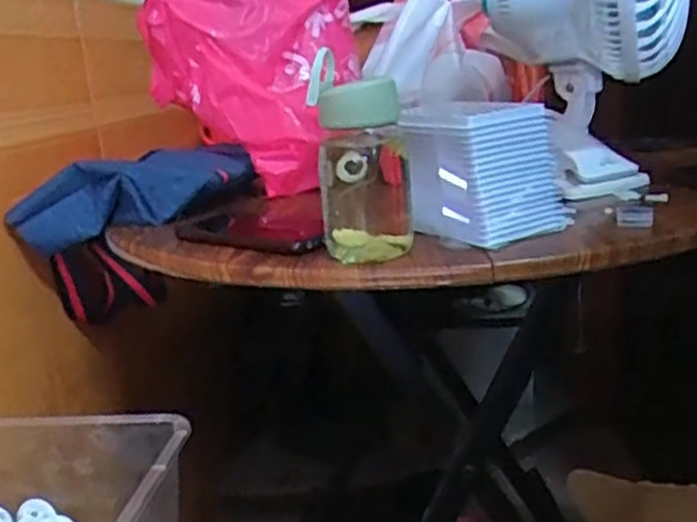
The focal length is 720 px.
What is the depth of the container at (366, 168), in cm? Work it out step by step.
Edge pixels: (328, 47), (355, 263)
Real span ≈ 17.7 cm
Span in pixels = √((355 − 328)² + (263 − 47)²) = 218 px
Distance = focal length × real span ÷ span in pixels = 720 × 17.7 ÷ 218 = 58.5 cm
